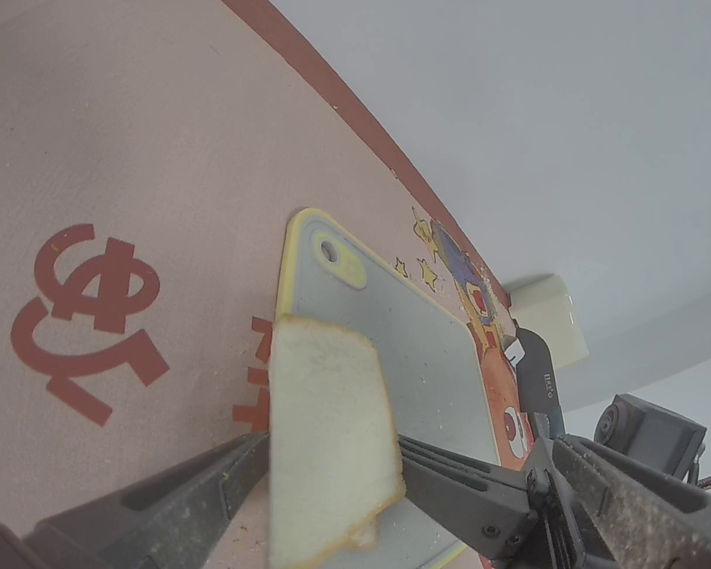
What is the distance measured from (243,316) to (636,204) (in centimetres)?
78.6

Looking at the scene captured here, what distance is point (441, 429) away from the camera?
19.4 cm

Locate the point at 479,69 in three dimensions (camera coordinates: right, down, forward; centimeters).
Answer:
(14.7, -27.7, 31.6)

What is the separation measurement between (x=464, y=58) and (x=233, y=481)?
43.8 cm

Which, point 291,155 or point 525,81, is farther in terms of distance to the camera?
point 525,81

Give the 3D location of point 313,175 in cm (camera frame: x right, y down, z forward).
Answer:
(-2.9, -7.3, 19.9)

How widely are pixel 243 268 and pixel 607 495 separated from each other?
0.146m

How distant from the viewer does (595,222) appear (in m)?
0.546

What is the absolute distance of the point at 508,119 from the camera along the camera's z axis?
1.220ft

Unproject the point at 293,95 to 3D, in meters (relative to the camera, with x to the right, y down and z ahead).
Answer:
(-0.053, -0.148, 0.219)

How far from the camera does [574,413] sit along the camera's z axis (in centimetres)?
112.2

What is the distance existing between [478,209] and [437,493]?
0.516m

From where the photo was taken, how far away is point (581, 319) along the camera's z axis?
39.15 inches

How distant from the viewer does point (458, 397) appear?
23.8 centimetres

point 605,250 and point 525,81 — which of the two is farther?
point 605,250

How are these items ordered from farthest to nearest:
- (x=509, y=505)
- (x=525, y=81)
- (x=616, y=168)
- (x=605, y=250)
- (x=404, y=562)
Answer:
(x=605, y=250), (x=616, y=168), (x=525, y=81), (x=404, y=562), (x=509, y=505)

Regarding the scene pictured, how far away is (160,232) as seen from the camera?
0.329 ft

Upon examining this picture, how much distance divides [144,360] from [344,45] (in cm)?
37.0

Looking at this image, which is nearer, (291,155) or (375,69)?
(291,155)

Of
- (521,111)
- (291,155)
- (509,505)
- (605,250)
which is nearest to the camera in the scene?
(509,505)

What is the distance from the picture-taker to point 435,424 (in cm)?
19.0

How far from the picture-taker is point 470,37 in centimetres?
28.4

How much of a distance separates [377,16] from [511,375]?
54.8 cm
